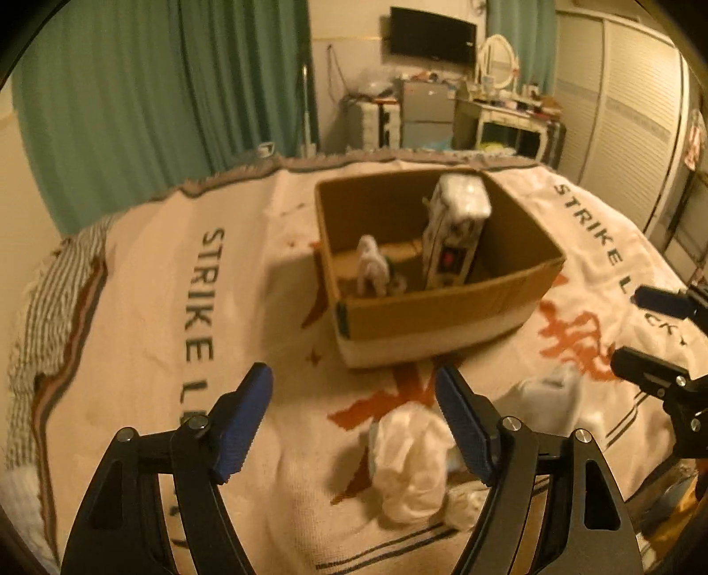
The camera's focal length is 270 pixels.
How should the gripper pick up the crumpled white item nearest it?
Close the jaws gently around a raised fold and lift slowly, so it doesn't tear or drag the blanket along.
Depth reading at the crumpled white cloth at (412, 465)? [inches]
~5.8 inches
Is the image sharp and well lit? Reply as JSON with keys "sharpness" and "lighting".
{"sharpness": "slightly soft", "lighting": "warm indoor light, adequate"}
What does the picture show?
A black gripper with blue pads reaches over a cream blanket printed with lettering, where an open box holds a small pale figure and a wrapped package, with crumpled white items nearby and a bedroom behind.
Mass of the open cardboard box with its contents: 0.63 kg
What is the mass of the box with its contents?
The box with its contents has a mass of 0.63 kg.
